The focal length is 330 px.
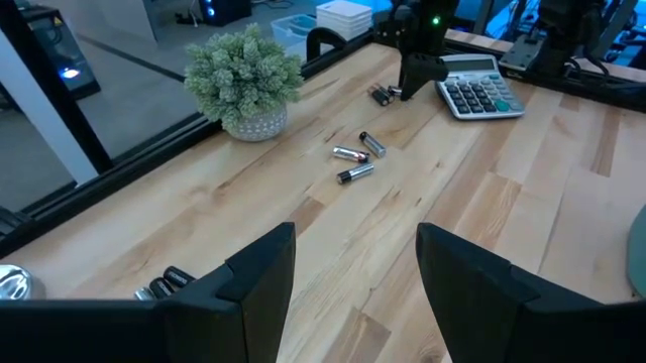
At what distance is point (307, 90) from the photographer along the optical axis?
60.0cm

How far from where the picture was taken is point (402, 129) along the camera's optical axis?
509mm

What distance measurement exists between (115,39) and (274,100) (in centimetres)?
378.9

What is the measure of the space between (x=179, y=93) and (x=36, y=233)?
2.387 metres

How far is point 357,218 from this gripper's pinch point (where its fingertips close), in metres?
0.273

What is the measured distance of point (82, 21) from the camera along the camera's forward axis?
3.357m

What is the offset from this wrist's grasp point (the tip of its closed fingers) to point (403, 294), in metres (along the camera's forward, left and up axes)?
(0.202, -0.063, -0.086)

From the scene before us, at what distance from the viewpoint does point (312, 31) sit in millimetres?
715

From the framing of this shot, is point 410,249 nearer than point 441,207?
Yes

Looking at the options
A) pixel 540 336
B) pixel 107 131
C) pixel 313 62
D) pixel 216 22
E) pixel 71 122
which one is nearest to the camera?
pixel 540 336

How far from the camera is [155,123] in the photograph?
2.185 metres

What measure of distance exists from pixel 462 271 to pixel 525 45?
0.778 m

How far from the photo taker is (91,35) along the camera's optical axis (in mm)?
3352

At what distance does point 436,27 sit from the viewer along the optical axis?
0.474m

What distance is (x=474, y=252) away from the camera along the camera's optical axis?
3.21 inches

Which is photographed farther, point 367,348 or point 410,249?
point 410,249

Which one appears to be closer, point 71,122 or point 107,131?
point 71,122

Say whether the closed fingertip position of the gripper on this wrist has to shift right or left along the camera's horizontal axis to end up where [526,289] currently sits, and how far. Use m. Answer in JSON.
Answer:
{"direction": "right", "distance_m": 0.029}

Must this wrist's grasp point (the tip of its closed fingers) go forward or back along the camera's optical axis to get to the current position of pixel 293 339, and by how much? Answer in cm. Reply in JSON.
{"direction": "forward", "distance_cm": 17.2}

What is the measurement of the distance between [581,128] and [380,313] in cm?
45.9

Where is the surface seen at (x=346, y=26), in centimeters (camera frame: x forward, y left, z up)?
(262.3, -16.5, 127.6)

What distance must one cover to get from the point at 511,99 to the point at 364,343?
1.542ft

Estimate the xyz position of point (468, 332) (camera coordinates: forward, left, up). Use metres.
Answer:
(0.074, -0.032, -0.034)

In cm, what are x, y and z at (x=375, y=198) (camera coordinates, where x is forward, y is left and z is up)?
(40.3, -6.1, -1.6)

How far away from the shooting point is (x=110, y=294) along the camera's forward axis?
31.1 centimetres

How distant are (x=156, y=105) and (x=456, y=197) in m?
2.473

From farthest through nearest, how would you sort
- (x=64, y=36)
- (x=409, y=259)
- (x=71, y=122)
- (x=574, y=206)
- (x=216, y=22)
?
1. (x=216, y=22)
2. (x=64, y=36)
3. (x=71, y=122)
4. (x=574, y=206)
5. (x=409, y=259)
